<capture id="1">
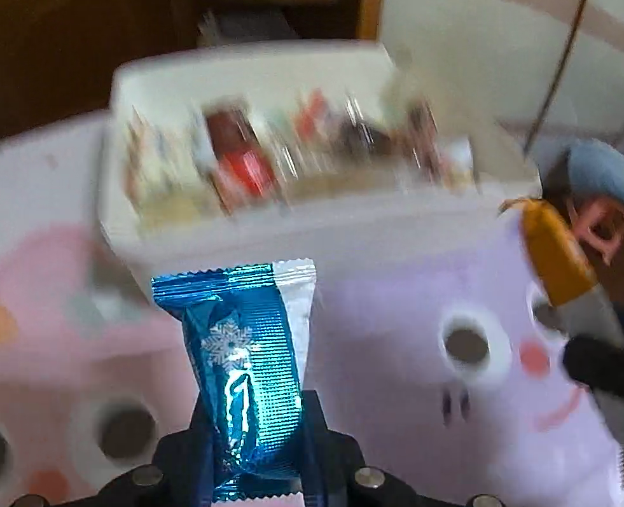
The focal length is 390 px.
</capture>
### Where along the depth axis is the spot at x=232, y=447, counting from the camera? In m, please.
0.091 m, roughly.

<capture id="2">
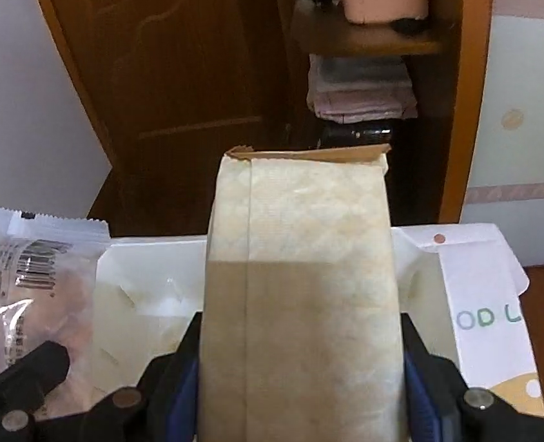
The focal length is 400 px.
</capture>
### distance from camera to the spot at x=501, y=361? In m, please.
0.285 m, roughly.

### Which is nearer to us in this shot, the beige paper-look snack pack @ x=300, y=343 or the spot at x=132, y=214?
Going with the beige paper-look snack pack @ x=300, y=343.

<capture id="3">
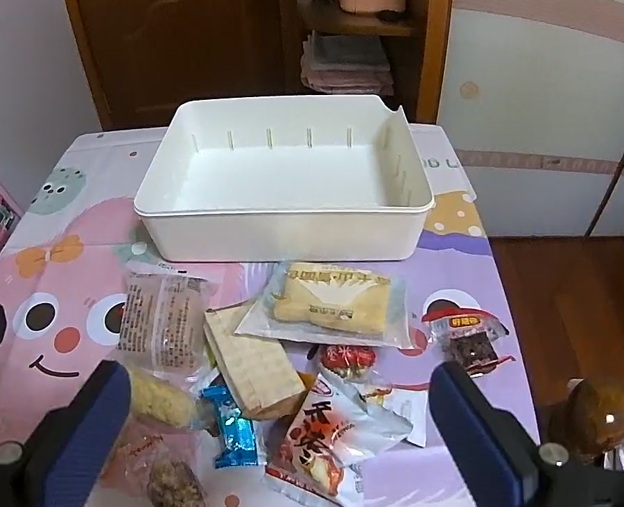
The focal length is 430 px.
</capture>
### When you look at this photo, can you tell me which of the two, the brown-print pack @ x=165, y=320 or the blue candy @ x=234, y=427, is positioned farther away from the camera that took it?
That's the brown-print pack.

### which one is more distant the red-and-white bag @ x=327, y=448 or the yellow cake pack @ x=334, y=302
It would be the yellow cake pack.

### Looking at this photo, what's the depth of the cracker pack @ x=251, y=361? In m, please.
0.345 m, roughly.

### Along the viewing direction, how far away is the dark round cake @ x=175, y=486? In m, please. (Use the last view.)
The dark round cake @ x=175, y=486 sits about 0.279 m away.

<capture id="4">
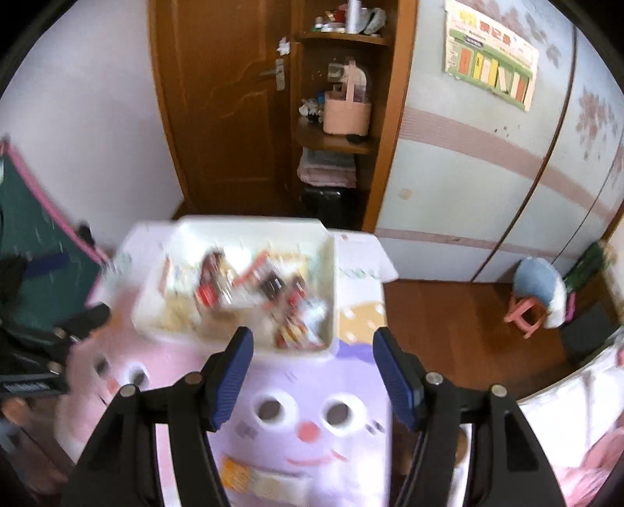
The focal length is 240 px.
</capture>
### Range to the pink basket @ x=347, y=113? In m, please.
0.737 m from the camera.

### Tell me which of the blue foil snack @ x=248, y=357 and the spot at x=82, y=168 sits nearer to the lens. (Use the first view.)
The blue foil snack @ x=248, y=357 is in front.

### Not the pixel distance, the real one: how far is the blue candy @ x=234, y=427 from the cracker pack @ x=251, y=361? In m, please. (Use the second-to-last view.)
That's roughly 0.058 m.

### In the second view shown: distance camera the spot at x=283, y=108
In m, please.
1.410 m, roughly.

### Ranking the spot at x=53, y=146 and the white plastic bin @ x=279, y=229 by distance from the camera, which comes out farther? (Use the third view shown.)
The spot at x=53, y=146 is the farther one.

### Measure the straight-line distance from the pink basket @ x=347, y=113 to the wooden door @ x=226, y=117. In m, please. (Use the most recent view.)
That's roughly 0.827 m.

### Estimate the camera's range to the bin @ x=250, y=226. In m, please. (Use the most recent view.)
Close to 0.430 m.

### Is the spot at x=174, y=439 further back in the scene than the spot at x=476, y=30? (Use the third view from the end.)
no

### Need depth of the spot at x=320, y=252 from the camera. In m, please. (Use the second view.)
About 0.102 m from the camera.

